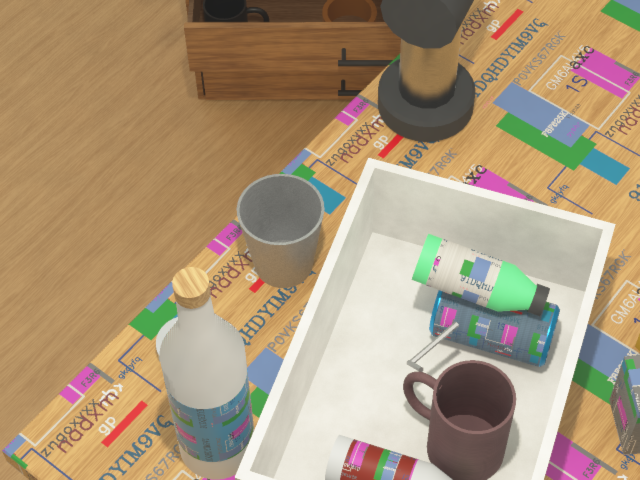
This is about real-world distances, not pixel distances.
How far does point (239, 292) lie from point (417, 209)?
211 millimetres

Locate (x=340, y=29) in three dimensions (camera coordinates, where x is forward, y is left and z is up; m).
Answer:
(2.239, -0.034, 0.344)

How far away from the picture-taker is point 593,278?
133.3cm

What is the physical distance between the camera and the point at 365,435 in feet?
4.495

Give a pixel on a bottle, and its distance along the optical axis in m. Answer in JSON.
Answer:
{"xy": [206, 381], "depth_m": 1.190}

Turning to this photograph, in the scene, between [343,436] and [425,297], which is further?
[425,297]

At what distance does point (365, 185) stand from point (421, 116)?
19.4 cm

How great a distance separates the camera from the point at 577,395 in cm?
139.6

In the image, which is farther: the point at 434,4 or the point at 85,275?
the point at 85,275

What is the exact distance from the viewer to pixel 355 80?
8.411ft

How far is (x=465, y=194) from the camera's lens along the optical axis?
4.583 ft

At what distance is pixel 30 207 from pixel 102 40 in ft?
1.373

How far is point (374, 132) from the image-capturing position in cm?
159.3

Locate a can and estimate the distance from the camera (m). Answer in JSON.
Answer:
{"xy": [496, 328], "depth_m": 1.372}

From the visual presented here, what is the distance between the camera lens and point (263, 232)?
148.2 cm

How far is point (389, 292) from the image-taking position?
146.5 centimetres

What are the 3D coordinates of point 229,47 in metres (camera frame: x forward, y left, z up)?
(2.276, 0.150, 0.320)

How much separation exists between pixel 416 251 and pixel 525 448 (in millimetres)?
256

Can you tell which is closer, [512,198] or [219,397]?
[219,397]
